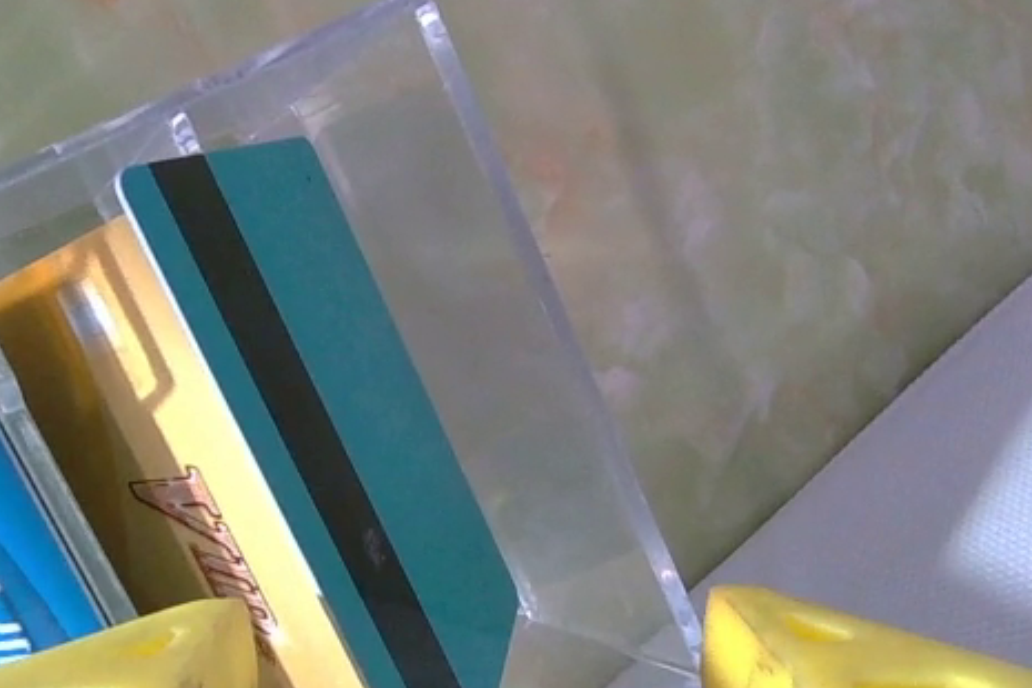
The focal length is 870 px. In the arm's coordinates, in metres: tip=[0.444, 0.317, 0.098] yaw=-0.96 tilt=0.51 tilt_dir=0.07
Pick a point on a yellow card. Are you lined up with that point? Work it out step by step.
Yellow card: at (61, 407)
Spot straight below the gripper: (425, 565)
Offset right in the image: about -0.048 m
Offset up in the image: about 0.022 m
Image right, in the arm's axes = (cos(yaw), sin(yaw)) = (cos(-0.96), sin(-0.96)) = (0.574, -0.819)
Image up, in the arm's axes = (-sin(yaw), cos(yaw)) = (0.819, 0.574)
Move = offset right * image right + offset up * image up = -0.048 * (0.574, -0.819) + 0.022 * (0.819, 0.574) = (-0.010, 0.052) m
Goal = tip + move = (0.444, 0.317) + (-0.010, 0.052) = (0.434, 0.369) m
Distance to move = sqrt((-0.010)^2 + 0.052^2) = 0.053 m
Lined up (within 0.02 m)? 0.053 >= 0.02, so no
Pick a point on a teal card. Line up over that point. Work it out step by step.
Teal card: at (358, 407)
Spot straight below the gripper: (425, 565)
Offset right in the image: about -0.009 m
Offset up in the image: about 0.022 m
Image right, in the arm's axes = (cos(yaw), sin(yaw)) = (cos(-0.96), sin(-0.96)) = (0.574, -0.819)
Image up, in the arm's axes = (-sin(yaw), cos(yaw)) = (0.819, 0.574)
Move = offset right * image right + offset up * image up = -0.009 * (0.574, -0.819) + 0.022 * (0.819, 0.574) = (0.013, 0.020) m
Goal = tip + move = (0.444, 0.317) + (0.013, 0.020) = (0.457, 0.337) m
Distance to move = sqrt(0.013^2 + 0.020^2) = 0.024 m
Lined up before the move (within 0.02 m)? 0.024 >= 0.02, so no
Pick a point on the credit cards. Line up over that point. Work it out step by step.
Credit cards: at (127, 498)
Spot straight below the gripper: (425, 565)
Offset right in the image: about -0.040 m
Offset up in the image: about 0.010 m
Image right, in the arm's axes = (cos(yaw), sin(yaw)) = (cos(-0.96), sin(-0.96)) = (0.574, -0.819)
Image up, in the arm's axes = (-sin(yaw), cos(yaw)) = (0.819, 0.574)
Move = offset right * image right + offset up * image up = -0.040 * (0.574, -0.819) + 0.010 * (0.819, 0.574) = (-0.015, 0.038) m
Goal = tip + move = (0.444, 0.317) + (-0.015, 0.038) = (0.429, 0.355) m
Distance to move = sqrt((-0.015)^2 + 0.038^2) = 0.041 m
Lined up before the move (within 0.02 m)? 0.041 >= 0.02, so no
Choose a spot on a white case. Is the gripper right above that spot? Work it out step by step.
White case: at (990, 520)
Spot straight below the gripper: (425, 565)
Offset right in the image: about 0.105 m
Offset up in the image: about -0.005 m (measured parallel to the ground, though from here the point appears above the landing spot)
Image right, in the arm's axes = (cos(yaw), sin(yaw)) = (cos(-0.96), sin(-0.96)) = (0.574, -0.819)
Image up, in the arm's axes = (-sin(yaw), cos(yaw)) = (0.819, 0.574)
Move = offset right * image right + offset up * image up = 0.105 * (0.574, -0.819) + (-0.005) * (0.819, 0.574) = (0.056, -0.089) m
Goal = tip + move = (0.444, 0.317) + (0.056, -0.089) = (0.500, 0.228) m
Distance to move = sqrt(0.056^2 + (-0.089)^2) = 0.105 m
Lined up (within 0.02 m)? 0.105 >= 0.02, so no
